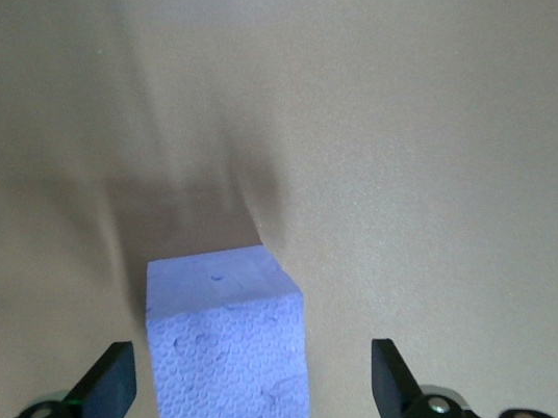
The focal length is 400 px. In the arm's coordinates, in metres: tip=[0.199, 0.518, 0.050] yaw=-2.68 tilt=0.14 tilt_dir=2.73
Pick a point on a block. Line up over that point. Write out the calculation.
Block: at (226, 331)
Where the gripper would land: (253, 344)
Gap right in the image ≈ -0.010 m
Gap up in the image ≈ 0.013 m
Image right, in the arm's axes = (cos(yaw), sin(yaw)) = (cos(-2.68), sin(-2.68)) = (-0.895, -0.445)
Image up, in the arm's axes = (-sin(yaw), cos(yaw)) = (0.445, -0.895)
Move = gap right × image right + gap up × image up = -0.010 × (-0.895, -0.445) + 0.013 × (0.445, -0.895) = (0.015, -0.007) m
New position = tip + move = (0.199, 0.518) + (0.015, -0.007) = (0.214, 0.511) m
Distance to move = √(0.015² + (-0.007)²) = 0.017 m
Already lined up (within 0.02 m)? 0.017 < 0.02, so yes
